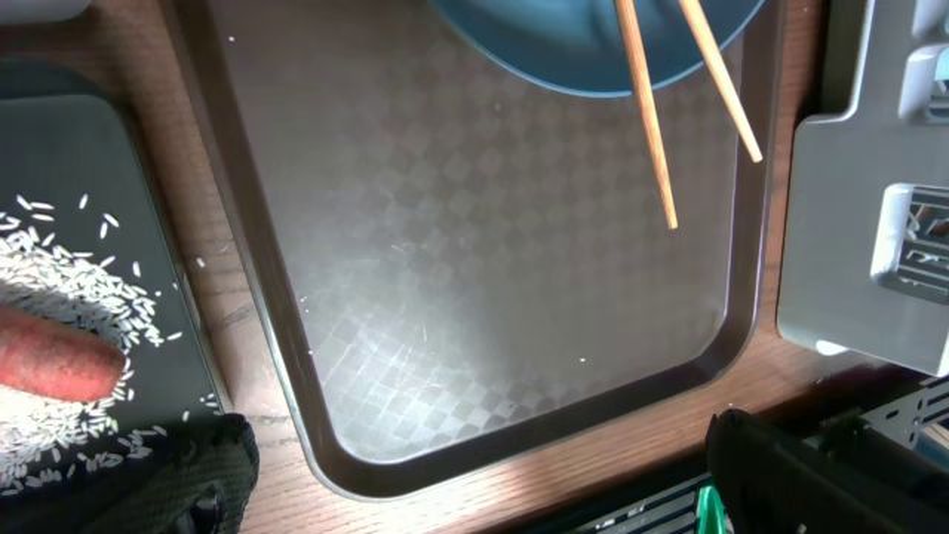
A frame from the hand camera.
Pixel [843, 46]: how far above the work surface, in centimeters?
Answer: About 1.8cm.
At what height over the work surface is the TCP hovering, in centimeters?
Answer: About 15.9cm.
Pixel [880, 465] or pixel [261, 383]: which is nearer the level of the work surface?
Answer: Pixel [261, 383].
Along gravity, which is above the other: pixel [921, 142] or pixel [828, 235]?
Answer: Pixel [921, 142].
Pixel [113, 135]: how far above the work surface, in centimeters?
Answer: About 0.0cm.
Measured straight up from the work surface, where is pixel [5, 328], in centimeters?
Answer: About 2.0cm.
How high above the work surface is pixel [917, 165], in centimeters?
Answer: About 6.8cm.
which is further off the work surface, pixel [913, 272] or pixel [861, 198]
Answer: Pixel [913, 272].
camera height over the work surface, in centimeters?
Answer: About 23.4cm.
